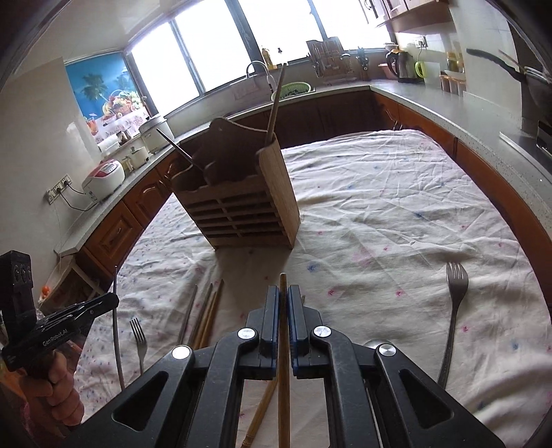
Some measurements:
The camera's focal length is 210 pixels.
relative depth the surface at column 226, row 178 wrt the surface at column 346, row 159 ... -166 millimetres.
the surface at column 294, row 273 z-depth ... 260 millimetres.
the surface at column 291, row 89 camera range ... 1334 millimetres.
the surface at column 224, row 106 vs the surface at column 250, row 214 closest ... The surface at column 250, row 214.
